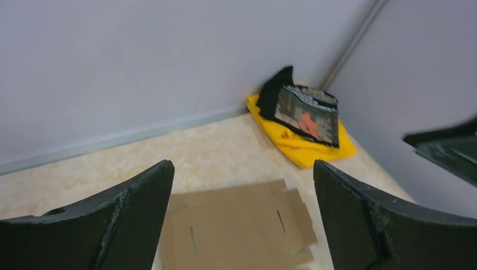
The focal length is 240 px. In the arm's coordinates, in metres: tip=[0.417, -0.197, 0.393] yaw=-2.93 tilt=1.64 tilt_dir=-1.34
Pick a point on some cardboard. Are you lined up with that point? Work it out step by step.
Cardboard: pixel (239, 228)
Where the gripper would land if it went straight down: below the picture
Error right in the picture ≈ 0.084 m
Error up in the picture ≈ 0.125 m
Picture right, in the arm's axes = (cos(yaw), sin(yaw)) = (cos(-2.93), sin(-2.93)) = (-0.978, -0.210)
Picture up, in the arm's axes = (-sin(yaw), cos(yaw)) = (0.210, -0.978)
Move = error right × picture right + error up × picture up = 0.084 × (-0.978, -0.210) + 0.125 × (0.210, -0.978) = (-0.056, -0.140) m
Target = tip + move = (0.417, -0.197) + (-0.056, -0.140) = (0.361, -0.337) m
Length of the move = √((-0.056)² + (-0.140)²) = 0.151 m
Lined up (within 0.02 m)? 0.151 ≥ 0.02, so no
